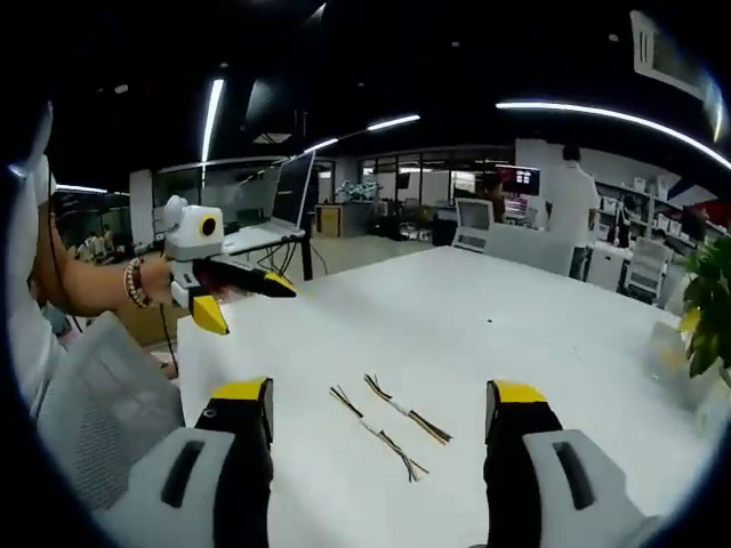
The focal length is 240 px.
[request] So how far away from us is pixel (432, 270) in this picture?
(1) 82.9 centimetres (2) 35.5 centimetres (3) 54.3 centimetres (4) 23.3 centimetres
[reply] (1) 82.9 centimetres
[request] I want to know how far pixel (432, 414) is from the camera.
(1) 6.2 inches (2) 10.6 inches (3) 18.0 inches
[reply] (2) 10.6 inches
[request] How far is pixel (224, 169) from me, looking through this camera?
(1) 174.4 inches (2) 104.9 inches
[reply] (1) 174.4 inches
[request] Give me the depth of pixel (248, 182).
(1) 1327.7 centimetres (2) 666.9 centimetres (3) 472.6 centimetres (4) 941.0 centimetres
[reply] (3) 472.6 centimetres
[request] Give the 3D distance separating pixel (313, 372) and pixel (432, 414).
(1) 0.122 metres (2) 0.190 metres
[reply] (2) 0.190 metres
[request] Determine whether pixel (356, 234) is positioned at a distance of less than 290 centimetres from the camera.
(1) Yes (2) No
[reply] (2) No
